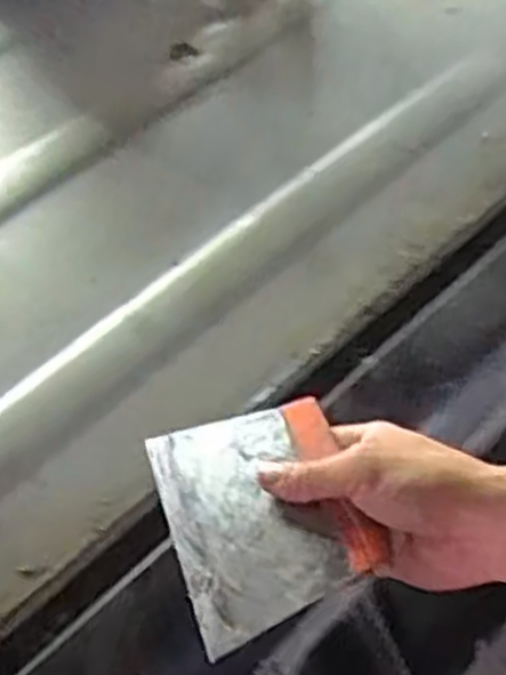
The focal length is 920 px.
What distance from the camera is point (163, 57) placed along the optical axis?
88.4 centimetres

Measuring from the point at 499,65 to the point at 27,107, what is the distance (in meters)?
0.443

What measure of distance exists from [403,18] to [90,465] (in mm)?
584

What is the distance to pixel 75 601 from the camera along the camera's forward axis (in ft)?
1.862

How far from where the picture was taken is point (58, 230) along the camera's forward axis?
2.454ft

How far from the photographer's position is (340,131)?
848 millimetres

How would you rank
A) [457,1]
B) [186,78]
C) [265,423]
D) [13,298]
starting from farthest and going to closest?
1. [457,1]
2. [186,78]
3. [13,298]
4. [265,423]

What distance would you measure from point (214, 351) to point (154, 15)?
1.453ft

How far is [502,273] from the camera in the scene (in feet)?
2.501

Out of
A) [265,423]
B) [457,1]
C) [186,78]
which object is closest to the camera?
[265,423]

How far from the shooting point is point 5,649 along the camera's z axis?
54.4 centimetres

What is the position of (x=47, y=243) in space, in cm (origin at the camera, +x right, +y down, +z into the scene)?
(-16.8, -7.6, 73.8)

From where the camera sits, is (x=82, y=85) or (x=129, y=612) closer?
(x=129, y=612)

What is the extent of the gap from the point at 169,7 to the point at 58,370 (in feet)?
1.596

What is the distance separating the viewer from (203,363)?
670mm

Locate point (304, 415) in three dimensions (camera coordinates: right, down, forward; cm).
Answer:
(2.8, 4.4, 51.9)

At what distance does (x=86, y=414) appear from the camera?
62.9cm

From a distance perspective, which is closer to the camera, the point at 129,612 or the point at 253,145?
the point at 129,612

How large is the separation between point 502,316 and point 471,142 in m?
0.180

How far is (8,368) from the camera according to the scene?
66.7cm

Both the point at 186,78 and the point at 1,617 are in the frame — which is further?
the point at 186,78

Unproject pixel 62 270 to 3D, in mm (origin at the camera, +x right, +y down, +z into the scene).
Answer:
(-154, -54, 728)

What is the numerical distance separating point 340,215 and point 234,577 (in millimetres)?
376
